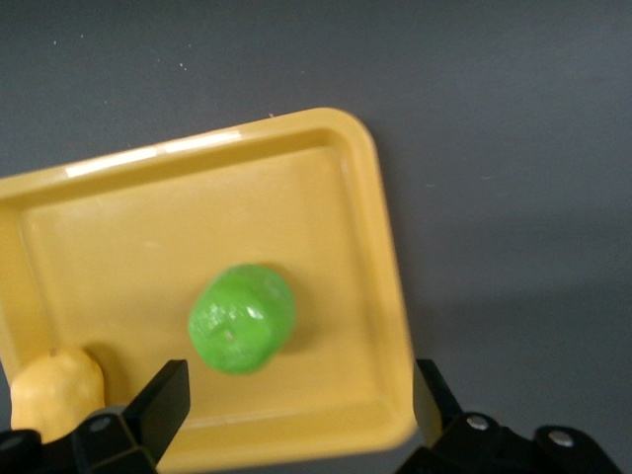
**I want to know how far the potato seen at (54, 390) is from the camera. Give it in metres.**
It's roughly 0.294 metres from the lens.

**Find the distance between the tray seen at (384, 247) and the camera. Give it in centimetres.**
It's roughly 27.2 centimetres from the lens.

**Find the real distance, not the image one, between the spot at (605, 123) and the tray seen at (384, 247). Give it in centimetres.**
It comes to 18.5 centimetres.

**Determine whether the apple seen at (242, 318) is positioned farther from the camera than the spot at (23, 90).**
No

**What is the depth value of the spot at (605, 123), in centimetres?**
The depth is 27.5 centimetres.

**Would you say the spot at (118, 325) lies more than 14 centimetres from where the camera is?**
Yes

